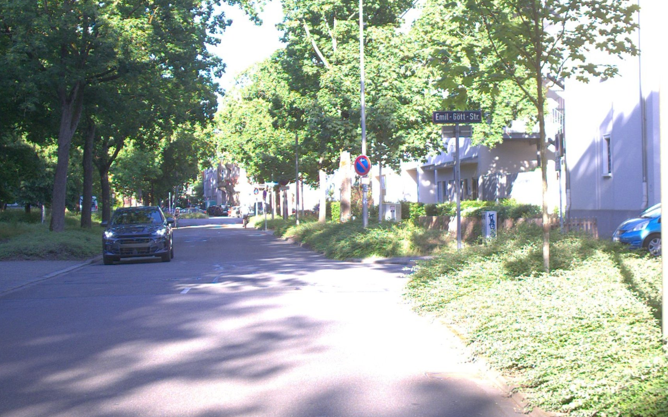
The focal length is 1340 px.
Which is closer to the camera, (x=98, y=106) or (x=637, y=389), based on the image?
(x=637, y=389)

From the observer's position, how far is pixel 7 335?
15880 mm

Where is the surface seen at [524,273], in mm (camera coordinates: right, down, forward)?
(2396, 816, 16912)

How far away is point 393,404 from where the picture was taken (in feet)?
33.4

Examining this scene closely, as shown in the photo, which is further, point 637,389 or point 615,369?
point 615,369

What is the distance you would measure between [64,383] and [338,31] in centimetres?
4105

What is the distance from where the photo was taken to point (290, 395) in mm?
10631

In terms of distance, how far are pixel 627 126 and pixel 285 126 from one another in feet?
113

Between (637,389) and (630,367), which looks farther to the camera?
(630,367)

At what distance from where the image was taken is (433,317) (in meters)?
17.9

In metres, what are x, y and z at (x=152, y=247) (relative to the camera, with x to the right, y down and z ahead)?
(-5.00, 1.06, 36.82)

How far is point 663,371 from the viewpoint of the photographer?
772cm

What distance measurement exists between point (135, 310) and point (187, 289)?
461 centimetres

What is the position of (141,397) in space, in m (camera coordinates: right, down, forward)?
(-1.52, 1.48, 10.56)

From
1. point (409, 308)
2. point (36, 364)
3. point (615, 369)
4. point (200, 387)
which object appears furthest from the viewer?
point (409, 308)

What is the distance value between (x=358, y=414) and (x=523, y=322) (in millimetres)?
3018

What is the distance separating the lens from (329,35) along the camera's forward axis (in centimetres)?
5225

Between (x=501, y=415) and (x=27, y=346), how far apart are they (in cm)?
676

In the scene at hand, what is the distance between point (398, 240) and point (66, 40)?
13.4 m

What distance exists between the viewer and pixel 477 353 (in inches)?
510

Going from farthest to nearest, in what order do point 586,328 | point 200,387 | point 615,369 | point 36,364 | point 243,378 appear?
point 36,364 → point 243,378 → point 200,387 → point 586,328 → point 615,369

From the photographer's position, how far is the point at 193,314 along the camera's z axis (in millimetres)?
18124

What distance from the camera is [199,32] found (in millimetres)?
48759
